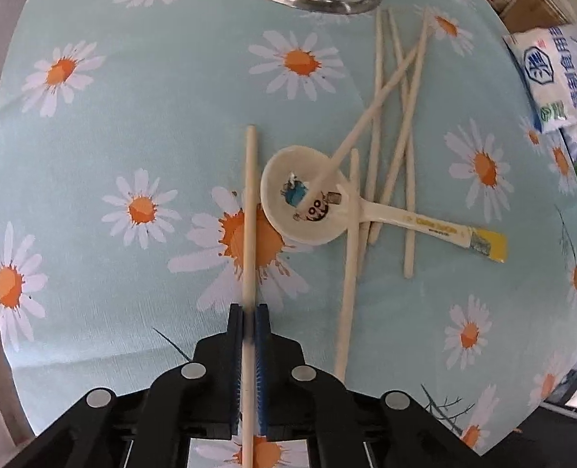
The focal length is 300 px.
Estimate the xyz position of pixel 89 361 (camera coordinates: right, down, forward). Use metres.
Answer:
(-0.093, 0.061, 0.111)

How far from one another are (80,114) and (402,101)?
18.3cm

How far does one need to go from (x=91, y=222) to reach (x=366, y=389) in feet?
0.511

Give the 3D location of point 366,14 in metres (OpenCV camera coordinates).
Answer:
(0.062, -0.156, 0.169)

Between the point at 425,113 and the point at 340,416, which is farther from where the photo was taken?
the point at 425,113

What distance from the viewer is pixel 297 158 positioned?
0.128m

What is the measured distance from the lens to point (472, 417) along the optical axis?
0.139 metres

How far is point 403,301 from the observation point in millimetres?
140

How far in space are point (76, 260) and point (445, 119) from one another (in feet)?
0.730

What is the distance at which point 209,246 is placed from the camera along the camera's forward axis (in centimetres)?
12.9

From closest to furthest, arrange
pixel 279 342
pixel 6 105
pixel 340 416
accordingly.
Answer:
pixel 340 416, pixel 279 342, pixel 6 105

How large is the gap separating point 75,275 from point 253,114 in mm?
118

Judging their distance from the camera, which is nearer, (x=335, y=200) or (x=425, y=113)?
(x=335, y=200)

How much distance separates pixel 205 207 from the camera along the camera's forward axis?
0.431ft

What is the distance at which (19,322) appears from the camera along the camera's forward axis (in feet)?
0.346

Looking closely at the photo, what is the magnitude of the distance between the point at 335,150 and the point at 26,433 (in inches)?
9.36

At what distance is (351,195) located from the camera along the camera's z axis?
0.134 meters

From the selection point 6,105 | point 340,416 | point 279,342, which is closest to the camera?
point 340,416

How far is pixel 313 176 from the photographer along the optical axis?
135 millimetres

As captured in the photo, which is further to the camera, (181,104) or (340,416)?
(181,104)

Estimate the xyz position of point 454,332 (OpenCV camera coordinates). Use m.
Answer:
(0.093, 0.053, 0.143)

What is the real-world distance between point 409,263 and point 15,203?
21.1 centimetres

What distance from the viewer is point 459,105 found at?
0.169 meters
